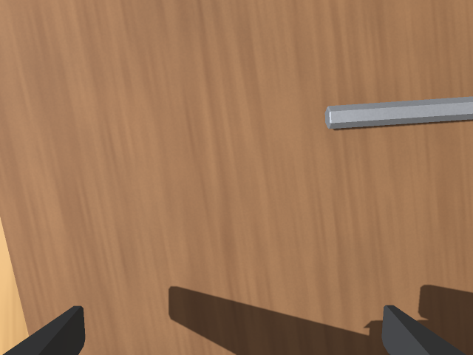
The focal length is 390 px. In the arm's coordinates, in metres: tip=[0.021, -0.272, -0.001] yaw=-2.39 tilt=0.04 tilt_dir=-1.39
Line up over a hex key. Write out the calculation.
Hex key: pixel (399, 112)
Going straight down, the gripper lands at: (232, 283)
Gap right in the image ~ 0.061 m
Gap up in the image ~ 0.068 m
Image right, in the arm's axes = (cos(yaw), sin(yaw)) = (cos(-2.39), sin(-2.39)) = (-0.731, -0.683)
Image up, in the arm's axes = (-sin(yaw), cos(yaw)) = (0.683, -0.731)
Move = gap right * image right + gap up * image up = 0.061 * (-0.731, -0.683) + 0.068 * (0.683, -0.731) = (0.002, -0.091) m
New position = tip + move = (0.021, -0.272) + (0.002, -0.091) = (0.023, -0.363) m
Length of the move = sqrt(0.002**2 + (-0.091)**2) = 0.091 m
Lined up to begin with (within 0.02 m)? 0.091 >= 0.02, so no
